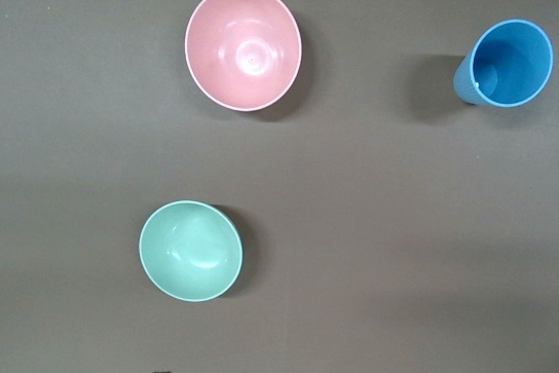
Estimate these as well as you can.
Looking through the camera, how would the pink bowl located at (243,41) have to move, left/right, up/down and forward/back, to end up at the blue cup located at (506,70)? Give it in metres.
Right: 0.318 m, down: 0.044 m and back: 0.020 m.
Would the pale green bowl located at (190,245) be too wide to fit between fingers spread 0.069 m apart? Reply YES or NO.
YES.
The blue cup is fixed in place; which horizontal direction should the pale green bowl located at (190,245) be shifted to reach it?
Right.
Against the blue cup, is the pale green bowl located at (190,245) down or up in the picture?
Down.
